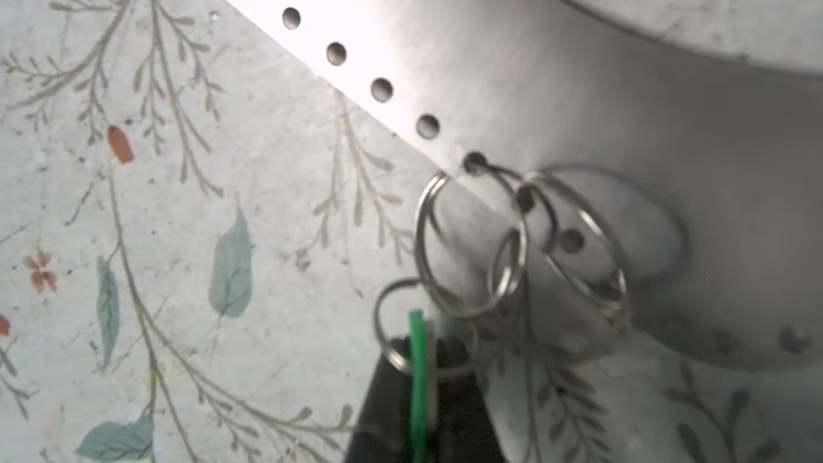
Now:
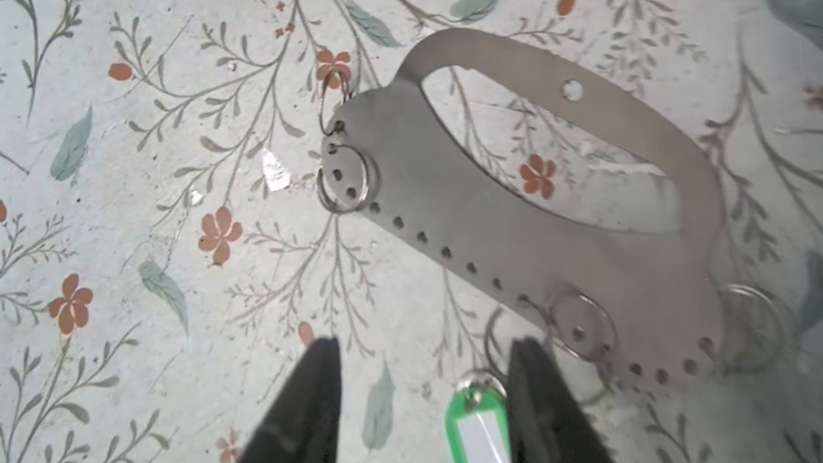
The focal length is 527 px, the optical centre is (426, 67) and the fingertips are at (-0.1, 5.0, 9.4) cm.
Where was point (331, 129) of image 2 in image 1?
out of view
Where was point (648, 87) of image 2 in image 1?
out of view
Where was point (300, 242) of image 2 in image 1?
out of view
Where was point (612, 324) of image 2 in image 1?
[647, 235]
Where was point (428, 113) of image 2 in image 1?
out of view
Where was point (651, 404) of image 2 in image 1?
[689, 364]
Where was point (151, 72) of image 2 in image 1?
out of view
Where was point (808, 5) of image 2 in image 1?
out of view
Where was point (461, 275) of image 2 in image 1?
[361, 99]
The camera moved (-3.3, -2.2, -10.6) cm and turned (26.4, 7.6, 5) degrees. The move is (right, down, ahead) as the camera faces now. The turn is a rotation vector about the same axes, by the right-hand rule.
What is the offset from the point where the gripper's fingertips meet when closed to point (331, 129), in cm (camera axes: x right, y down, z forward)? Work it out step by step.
Same point in image 1: out of view, so can't triangulate
Estimated depth ≈ 20.2 cm
Right of the camera ≈ -3.6 cm
Down from the camera ≈ 2.2 cm
Offset = (right, down, depth) − fingertips = (-3.6, 2.2, 20.2) − (-0.1, 5.0, 9.4) = (-3.5, -2.8, 10.8) cm
Between the fingers? no
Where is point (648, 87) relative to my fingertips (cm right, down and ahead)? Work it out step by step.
Same point in image 1: out of view, so can't triangulate
Estimated depth ≈ 19.4 cm
Right of the camera = (x − centre x) × depth ÷ focal length = (648 − 426) × 19.4 ÷ 527 = 8.2 cm
Down from the camera = (y − centre y) × depth ÷ focal length = (87 − 67) × 19.4 ÷ 527 = 0.7 cm
Offset = (right, down, depth) − fingertips = (8.2, 0.7, 19.4) − (-0.1, 5.0, 9.4) = (8.3, -4.3, 10.0) cm
Between the fingers? no
